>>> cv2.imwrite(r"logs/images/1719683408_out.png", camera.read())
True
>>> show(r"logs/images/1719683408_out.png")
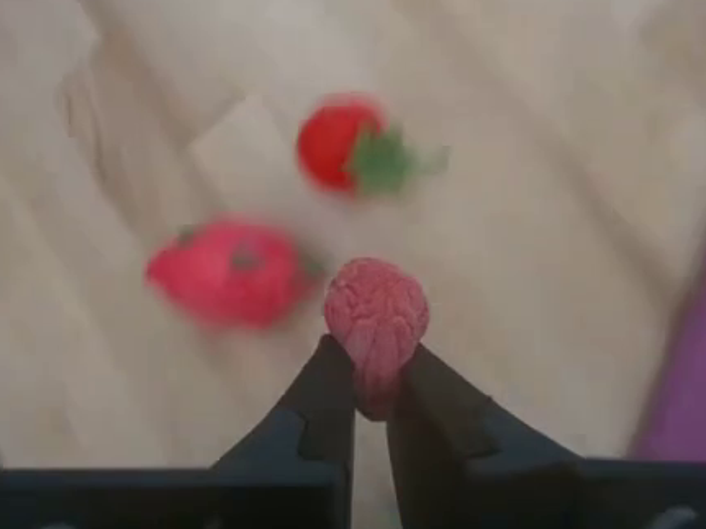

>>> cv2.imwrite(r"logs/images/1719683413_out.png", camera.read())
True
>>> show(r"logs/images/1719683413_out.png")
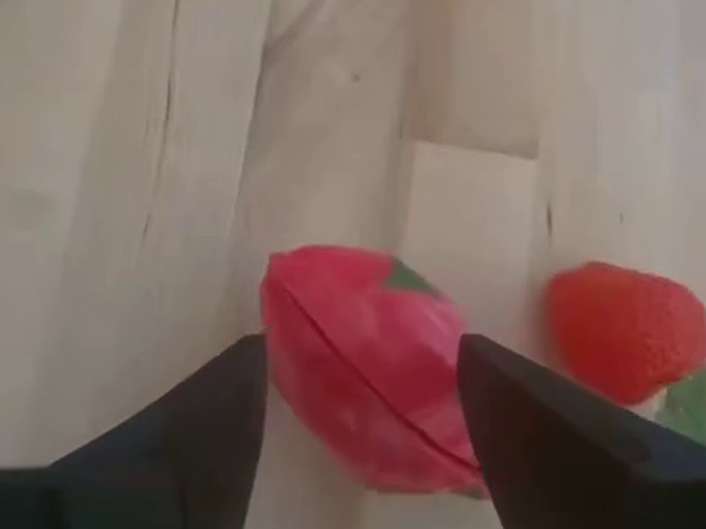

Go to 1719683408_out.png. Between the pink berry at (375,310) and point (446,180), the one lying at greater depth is point (446,180).
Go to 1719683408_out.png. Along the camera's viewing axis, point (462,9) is 22.6 cm out.
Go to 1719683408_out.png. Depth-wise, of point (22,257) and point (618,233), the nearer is point (618,233).
